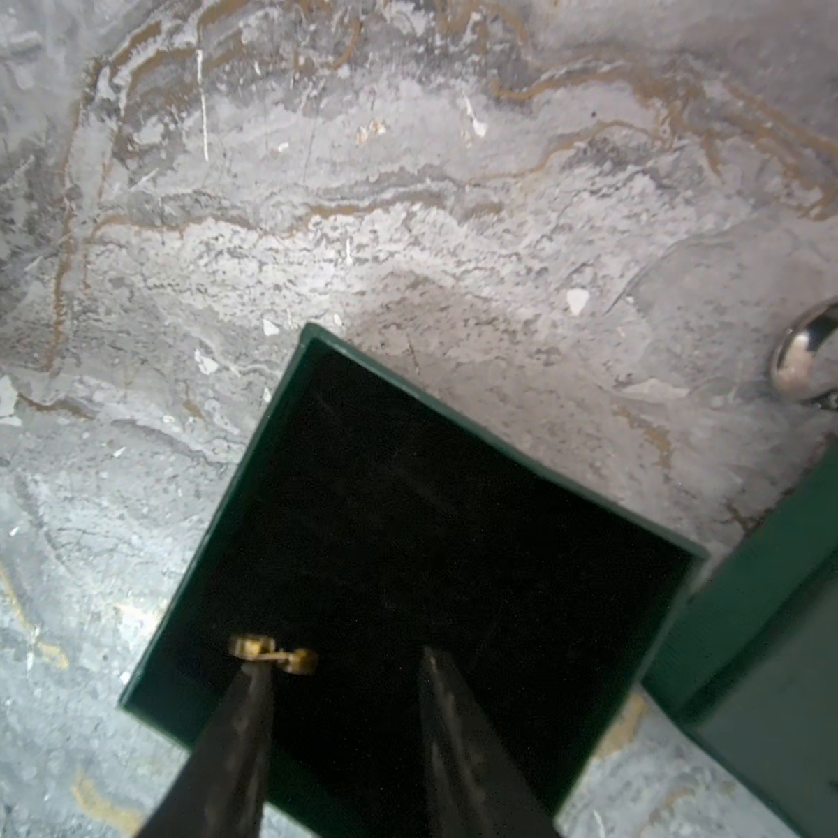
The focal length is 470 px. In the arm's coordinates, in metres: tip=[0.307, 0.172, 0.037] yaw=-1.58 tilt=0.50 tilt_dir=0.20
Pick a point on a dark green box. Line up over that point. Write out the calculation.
Dark green box: pixel (394, 536)
Spot straight below the gripper: (364, 632)
Error right in the picture ≈ 0.008 m
Error up in the picture ≈ 0.023 m
Picture right, in the arm's axes = (cos(yaw), sin(yaw)) = (cos(-1.58), sin(-1.58)) = (-0.009, -1.000)
Picture up, in the arm's axes = (-sin(yaw), cos(yaw)) = (1.000, -0.009)
Move = error right × picture right + error up × picture up = 0.008 × (-0.009, -1.000) + 0.023 × (1.000, -0.009) = (0.023, -0.008) m
New position = tip + move = (0.307, 0.172) + (0.023, -0.008) = (0.330, 0.164) m
Length of the move = √(0.023² + (-0.008)²) = 0.024 m
Lined up already (within 0.02 m)? 0.024 ≥ 0.02, so no
